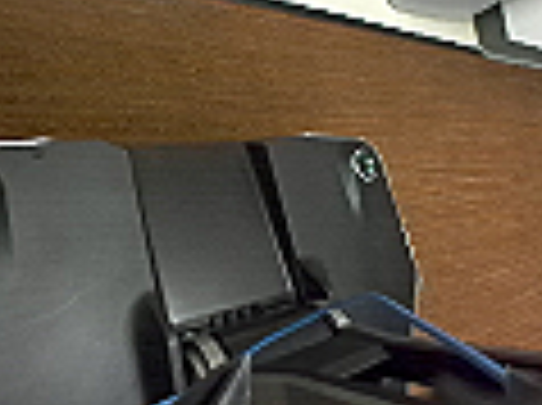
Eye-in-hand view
Compute the depth of the surface at <348, 38> in camera coordinates. Use a full sentence.
The distance from the camera to the surface at <348, 38> comes out to 1.134 meters.
Compute the depth of the surface at <421, 79> in camera coordinates. Use a full sentence.
The distance from the camera to the surface at <421, 79> comes out to 1.240 meters.
Compute the depth of the surface at <380, 79> in camera coordinates. Use a full sentence.
The distance from the camera to the surface at <380, 79> comes out to 1.147 meters.
Compute the depth of the surface at <526, 307> in camera coordinates. Use a full sentence.
The distance from the camera to the surface at <526, 307> comes out to 1.220 meters.
Compute the depth of the surface at <448, 311> in camera coordinates. Use a full sentence.
The distance from the camera to the surface at <448, 311> comes out to 1.075 meters.
Compute the depth of the surface at <225, 348> in camera coordinates. Use a full sentence.
The distance from the camera to the surface at <225, 348> comes out to 0.414 meters.
Give me the direct distance from the surface at <421, 79> to the surface at <348, 38>. Use a full sentence.
As the crow flies, the surface at <421, 79> to the surface at <348, 38> is 0.281 meters.
Please report the distance between the lens and the surface at <421, 225>. Use a full sentence.
In camera coordinates, the surface at <421, 225> has a depth of 1.094 meters.
